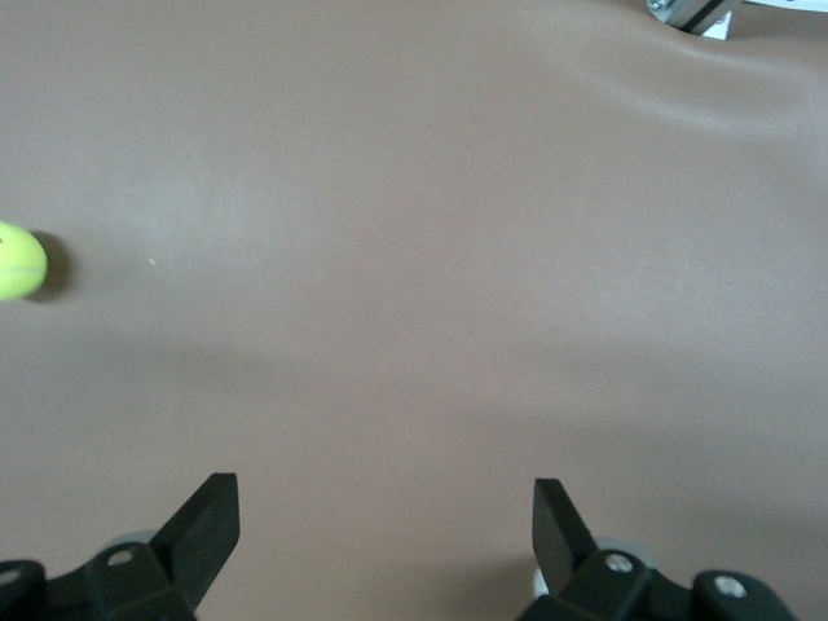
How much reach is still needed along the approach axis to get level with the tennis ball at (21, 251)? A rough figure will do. 28 cm
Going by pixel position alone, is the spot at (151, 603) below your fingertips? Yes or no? yes
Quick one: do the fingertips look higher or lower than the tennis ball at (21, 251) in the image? lower
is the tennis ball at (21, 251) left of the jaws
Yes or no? yes
